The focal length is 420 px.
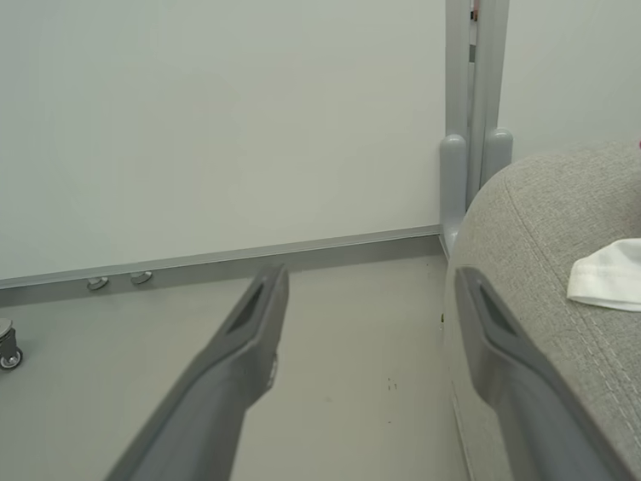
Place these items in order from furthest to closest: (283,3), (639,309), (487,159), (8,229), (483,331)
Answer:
(8,229) > (487,159) > (283,3) > (639,309) > (483,331)

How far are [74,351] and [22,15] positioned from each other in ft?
1.569

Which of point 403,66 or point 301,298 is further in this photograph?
point 301,298

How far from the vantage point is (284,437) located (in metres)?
0.504

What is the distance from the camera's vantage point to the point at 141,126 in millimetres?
585

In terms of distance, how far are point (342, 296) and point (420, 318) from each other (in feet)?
0.442

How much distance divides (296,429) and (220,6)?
511 mm

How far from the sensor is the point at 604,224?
0.715 feet

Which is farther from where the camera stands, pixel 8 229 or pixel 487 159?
pixel 8 229

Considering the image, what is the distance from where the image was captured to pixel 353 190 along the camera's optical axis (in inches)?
24.98

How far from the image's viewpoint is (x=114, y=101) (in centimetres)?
56.5

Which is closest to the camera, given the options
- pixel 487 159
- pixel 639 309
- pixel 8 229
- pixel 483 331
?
pixel 483 331

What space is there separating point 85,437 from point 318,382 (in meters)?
0.309

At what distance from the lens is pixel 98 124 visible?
1.916ft

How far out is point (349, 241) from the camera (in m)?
0.690

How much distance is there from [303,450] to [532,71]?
0.550 metres

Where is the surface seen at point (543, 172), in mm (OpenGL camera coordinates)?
(160, 48, -285)

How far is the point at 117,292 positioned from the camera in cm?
79.4

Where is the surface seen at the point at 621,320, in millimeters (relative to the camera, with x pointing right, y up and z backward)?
(137, -36, -176)

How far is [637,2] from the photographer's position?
1.505 ft

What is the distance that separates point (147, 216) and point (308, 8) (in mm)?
389

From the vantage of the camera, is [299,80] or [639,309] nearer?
[639,309]

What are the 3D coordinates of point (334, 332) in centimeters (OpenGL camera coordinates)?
(2.3, -13.8, -62.3)
